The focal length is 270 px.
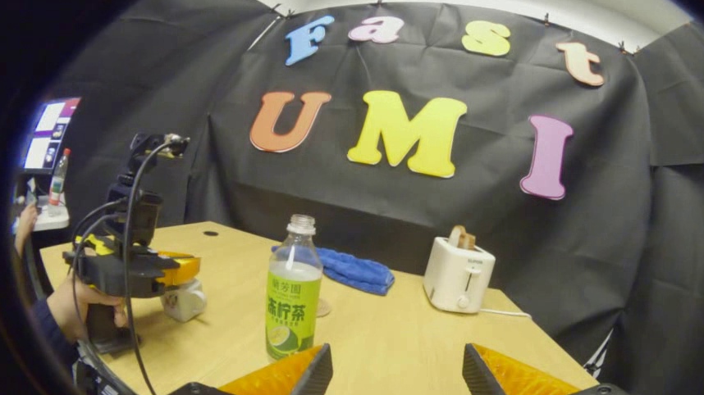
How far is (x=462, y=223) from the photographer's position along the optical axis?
29.08 inches

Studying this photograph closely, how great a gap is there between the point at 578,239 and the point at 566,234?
0.05 m

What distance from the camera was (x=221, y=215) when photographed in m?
1.07

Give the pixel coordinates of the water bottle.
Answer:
(294, 291)

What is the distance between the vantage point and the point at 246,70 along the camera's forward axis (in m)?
1.15

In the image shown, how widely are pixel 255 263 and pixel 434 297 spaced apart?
484 mm

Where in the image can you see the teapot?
(183, 299)

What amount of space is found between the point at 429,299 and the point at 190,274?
1.762 ft

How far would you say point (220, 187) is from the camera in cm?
108.0

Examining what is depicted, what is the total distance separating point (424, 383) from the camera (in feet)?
0.83

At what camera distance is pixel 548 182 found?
2.032ft

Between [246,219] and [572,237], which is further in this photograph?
[246,219]

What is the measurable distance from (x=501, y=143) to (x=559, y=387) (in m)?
0.81

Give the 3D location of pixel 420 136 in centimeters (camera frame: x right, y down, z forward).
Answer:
(21.4, -23.2, 81.8)

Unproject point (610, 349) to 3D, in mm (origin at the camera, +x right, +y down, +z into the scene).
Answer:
(823, 542, 380)

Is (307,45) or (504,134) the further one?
(307,45)

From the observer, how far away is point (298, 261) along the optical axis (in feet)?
0.88

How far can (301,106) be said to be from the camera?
995 mm

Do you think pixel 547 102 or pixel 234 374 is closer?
pixel 234 374
